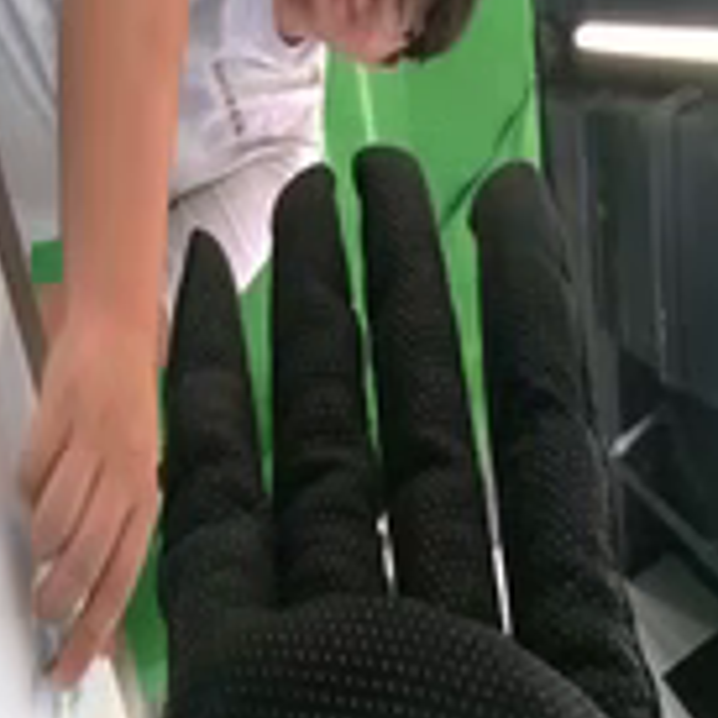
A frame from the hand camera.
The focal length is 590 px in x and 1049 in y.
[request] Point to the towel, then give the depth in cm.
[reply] I can't find the towel in this picture.
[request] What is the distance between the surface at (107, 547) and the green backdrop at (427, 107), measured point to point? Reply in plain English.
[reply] The Euclidean distance from the surface at (107, 547) to the green backdrop at (427, 107) measures 137.8 centimetres.
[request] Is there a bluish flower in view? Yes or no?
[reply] No
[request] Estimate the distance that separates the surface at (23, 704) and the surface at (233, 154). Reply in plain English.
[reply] The Euclidean distance from the surface at (23, 704) to the surface at (233, 154) measures 48.2 centimetres.
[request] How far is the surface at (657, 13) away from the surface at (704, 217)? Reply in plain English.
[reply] The surface at (657, 13) and the surface at (704, 217) are 53.3 centimetres apart.
